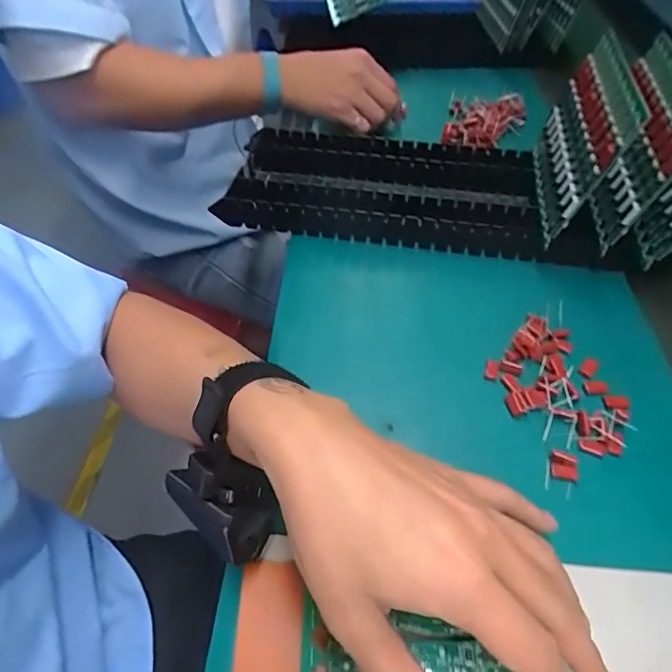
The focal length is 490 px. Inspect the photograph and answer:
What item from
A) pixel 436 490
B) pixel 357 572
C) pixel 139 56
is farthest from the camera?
pixel 139 56

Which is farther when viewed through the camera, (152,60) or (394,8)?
(394,8)

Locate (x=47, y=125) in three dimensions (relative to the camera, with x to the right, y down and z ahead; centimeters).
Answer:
(-35.1, -25.7, 59.3)

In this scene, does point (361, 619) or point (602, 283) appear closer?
point (361, 619)

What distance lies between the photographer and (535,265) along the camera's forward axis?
17.29 inches

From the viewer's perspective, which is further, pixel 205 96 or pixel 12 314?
pixel 205 96

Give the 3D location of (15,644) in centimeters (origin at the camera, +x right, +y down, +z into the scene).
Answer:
(-20.8, 20.0, 31.7)

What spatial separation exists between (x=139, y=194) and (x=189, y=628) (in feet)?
1.63

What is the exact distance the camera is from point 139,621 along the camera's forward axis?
416mm

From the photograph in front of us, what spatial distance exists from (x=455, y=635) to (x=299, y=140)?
462 mm

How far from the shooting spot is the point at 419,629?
0.24m

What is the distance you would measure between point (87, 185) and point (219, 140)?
0.19 meters

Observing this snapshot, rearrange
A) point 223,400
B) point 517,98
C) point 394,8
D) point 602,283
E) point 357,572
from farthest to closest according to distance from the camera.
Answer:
point 394,8 > point 517,98 > point 602,283 > point 223,400 > point 357,572

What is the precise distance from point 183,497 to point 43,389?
0.380 feet

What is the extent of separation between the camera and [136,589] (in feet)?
1.42

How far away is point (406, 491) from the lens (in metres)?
0.21

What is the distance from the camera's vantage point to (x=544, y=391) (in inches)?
13.51

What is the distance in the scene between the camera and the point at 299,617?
0.27 metres

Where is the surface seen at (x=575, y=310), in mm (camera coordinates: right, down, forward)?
(200, -21, 409)

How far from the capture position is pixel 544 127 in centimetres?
49.2

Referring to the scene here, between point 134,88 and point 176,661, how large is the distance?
562 mm

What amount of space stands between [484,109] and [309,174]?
0.24m

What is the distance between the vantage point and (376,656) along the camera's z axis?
0.667ft
